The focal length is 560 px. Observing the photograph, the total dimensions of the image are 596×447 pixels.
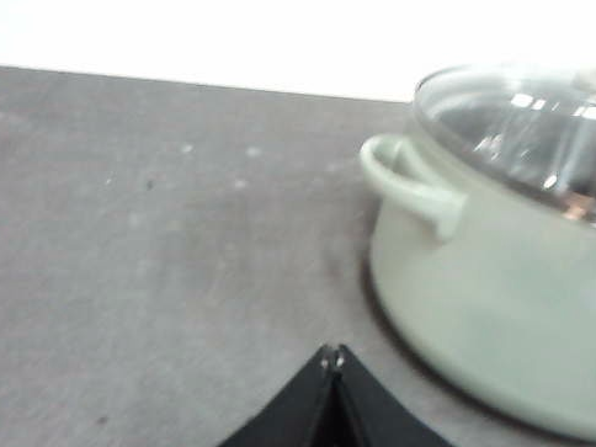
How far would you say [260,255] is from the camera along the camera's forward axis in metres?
0.418

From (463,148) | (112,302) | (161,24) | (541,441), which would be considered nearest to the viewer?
(463,148)

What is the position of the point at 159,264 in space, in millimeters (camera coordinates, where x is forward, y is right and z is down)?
(395, -96, 29)

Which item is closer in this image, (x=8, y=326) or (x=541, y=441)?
(x=541, y=441)

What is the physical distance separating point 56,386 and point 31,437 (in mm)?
32

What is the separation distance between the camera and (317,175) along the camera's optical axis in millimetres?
548

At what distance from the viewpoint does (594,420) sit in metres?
0.264

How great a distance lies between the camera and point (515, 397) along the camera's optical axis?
27.6 centimetres

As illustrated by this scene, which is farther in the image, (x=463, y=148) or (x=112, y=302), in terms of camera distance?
(x=112, y=302)

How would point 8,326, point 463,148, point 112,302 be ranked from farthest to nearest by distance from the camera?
point 112,302 → point 8,326 → point 463,148

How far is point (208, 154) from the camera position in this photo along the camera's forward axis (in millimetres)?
559

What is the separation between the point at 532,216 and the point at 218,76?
574 mm

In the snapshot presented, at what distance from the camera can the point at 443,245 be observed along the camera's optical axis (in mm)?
280

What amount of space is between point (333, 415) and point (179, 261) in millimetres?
303

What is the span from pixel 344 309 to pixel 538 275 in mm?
153

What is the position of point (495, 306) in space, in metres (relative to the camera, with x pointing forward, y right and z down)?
(0.266, 0.096, 0.040)

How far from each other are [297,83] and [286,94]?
1.28 inches

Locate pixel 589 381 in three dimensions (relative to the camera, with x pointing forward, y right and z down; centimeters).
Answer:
(25.3, 13.7, 7.4)

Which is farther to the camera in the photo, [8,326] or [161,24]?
[161,24]

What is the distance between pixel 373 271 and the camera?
0.363 meters

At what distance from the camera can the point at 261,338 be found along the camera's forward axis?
0.342 meters

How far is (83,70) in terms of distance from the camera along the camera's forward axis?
2.347ft

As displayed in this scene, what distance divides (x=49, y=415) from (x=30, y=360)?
4.2cm
